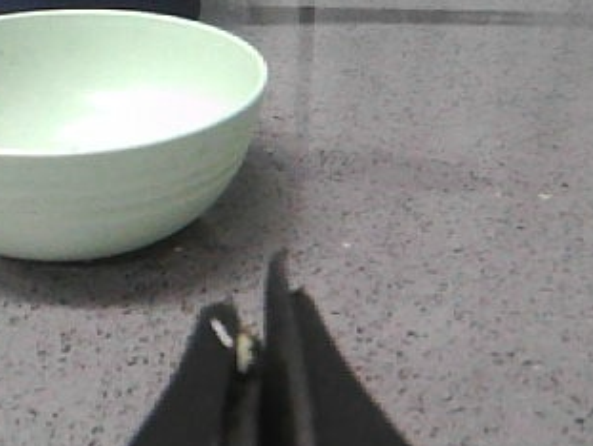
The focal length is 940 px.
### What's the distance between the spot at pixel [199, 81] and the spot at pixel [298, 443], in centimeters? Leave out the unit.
28.6

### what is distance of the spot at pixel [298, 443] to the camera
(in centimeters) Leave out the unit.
8.4

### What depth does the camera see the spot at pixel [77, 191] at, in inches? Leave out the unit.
10.3

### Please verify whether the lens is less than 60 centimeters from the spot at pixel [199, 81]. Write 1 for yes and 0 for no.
1

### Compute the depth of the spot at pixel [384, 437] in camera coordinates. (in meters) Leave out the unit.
0.085

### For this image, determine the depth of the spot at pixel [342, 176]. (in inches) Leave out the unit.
14.7

